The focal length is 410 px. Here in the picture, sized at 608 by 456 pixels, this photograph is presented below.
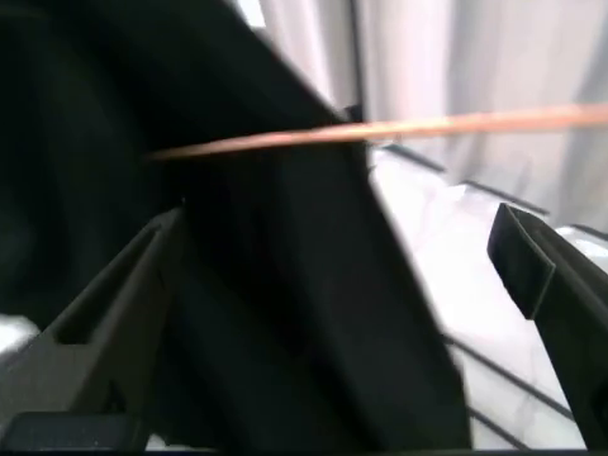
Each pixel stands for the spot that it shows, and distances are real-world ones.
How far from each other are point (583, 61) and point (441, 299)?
776mm

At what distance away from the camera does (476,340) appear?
1.18 meters

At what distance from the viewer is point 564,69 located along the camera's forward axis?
1.14 m

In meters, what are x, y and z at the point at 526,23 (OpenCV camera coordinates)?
(0.622, -0.572, 1.126)

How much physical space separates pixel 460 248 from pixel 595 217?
0.43m

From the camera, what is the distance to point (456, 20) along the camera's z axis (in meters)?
1.22

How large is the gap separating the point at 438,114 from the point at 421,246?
0.49 metres

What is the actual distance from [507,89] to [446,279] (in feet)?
2.12

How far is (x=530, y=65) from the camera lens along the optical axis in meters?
1.20

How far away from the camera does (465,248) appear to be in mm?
1407

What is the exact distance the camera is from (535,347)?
1.13 meters

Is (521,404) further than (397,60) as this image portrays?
No

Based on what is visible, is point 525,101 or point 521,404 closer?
point 521,404

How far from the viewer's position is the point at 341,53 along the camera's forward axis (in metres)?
1.62

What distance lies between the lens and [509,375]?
43.06 inches

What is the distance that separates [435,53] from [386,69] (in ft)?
0.90

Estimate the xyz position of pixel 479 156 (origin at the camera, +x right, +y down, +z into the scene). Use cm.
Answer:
(65.7, -26.7, 152.0)

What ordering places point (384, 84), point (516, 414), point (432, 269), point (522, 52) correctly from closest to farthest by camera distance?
point (516, 414) < point (522, 52) < point (432, 269) < point (384, 84)

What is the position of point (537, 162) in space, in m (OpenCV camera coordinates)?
(0.798, -0.222, 1.379)

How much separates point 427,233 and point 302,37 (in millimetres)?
922

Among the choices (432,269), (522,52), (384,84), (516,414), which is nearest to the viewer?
(516,414)

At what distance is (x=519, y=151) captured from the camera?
1.41 meters
